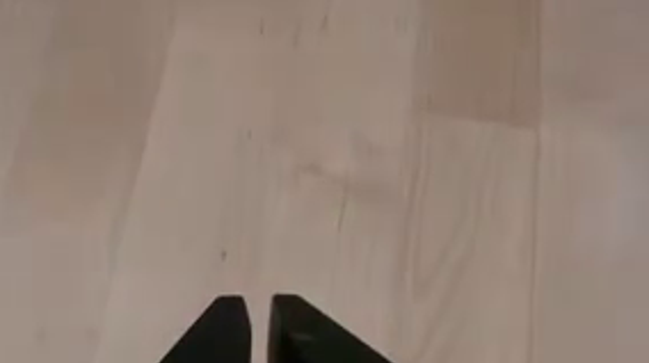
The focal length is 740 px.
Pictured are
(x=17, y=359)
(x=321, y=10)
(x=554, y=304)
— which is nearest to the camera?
(x=17, y=359)

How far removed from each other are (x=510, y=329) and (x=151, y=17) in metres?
0.177

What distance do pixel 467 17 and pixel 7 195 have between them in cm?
19.1

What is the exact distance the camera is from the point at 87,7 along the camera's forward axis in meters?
0.290

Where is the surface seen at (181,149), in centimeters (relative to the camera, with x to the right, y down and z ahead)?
(-5.3, -1.2, 26.9)

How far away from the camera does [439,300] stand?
0.849ft

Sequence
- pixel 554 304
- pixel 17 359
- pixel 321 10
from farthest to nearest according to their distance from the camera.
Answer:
pixel 321 10
pixel 554 304
pixel 17 359

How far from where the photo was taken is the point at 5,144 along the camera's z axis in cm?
26.0

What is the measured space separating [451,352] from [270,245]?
0.226 ft

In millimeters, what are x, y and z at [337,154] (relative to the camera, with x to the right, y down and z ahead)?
(3, -10, 277)

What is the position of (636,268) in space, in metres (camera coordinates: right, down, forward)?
(0.104, 0.030, 0.274)

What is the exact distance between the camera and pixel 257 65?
28.9cm

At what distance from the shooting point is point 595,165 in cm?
28.9

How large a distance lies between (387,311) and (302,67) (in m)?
0.099

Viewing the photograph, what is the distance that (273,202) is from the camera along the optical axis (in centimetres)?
26.6

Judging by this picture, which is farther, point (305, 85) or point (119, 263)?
point (305, 85)

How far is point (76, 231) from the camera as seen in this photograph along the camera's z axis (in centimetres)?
25.0

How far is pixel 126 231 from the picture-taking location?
0.830ft

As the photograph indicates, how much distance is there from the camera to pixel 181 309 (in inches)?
9.63

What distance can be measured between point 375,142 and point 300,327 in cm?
18.9

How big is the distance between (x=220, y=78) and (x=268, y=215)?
0.194 ft

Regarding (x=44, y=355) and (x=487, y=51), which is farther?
(x=487, y=51)
